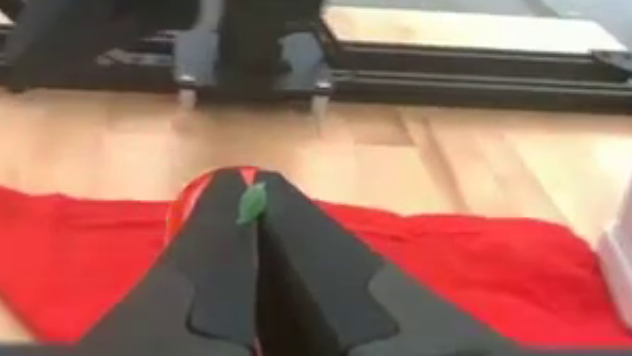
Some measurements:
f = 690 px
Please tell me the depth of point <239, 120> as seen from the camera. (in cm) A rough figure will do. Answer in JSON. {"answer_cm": 54}
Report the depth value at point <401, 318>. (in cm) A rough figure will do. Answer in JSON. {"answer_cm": 7}
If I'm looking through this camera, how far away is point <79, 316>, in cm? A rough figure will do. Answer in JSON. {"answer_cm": 35}
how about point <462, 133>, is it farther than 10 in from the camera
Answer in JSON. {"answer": true}
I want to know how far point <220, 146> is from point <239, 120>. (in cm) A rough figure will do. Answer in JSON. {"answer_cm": 4}
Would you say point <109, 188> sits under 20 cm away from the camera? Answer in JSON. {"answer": false}
